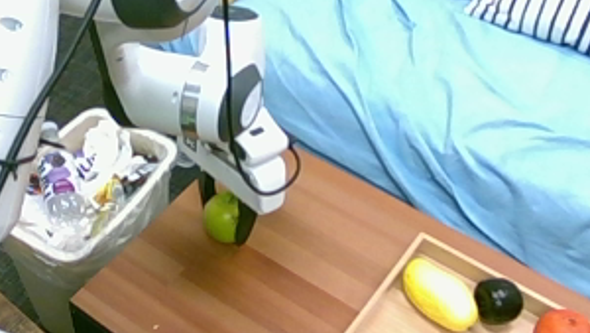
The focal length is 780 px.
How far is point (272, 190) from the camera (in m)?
1.004
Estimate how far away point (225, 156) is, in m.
1.053
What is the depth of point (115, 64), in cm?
84.0
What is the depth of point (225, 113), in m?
0.876
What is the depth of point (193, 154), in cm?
111.9
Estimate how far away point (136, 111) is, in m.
0.908
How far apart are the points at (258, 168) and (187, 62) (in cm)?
17.4
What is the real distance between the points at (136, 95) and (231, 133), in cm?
11.7
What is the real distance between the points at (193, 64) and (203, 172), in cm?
26.0
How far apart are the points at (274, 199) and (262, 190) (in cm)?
2.8
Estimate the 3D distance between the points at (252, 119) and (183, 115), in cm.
8.3
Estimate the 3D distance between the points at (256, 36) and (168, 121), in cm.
15.1
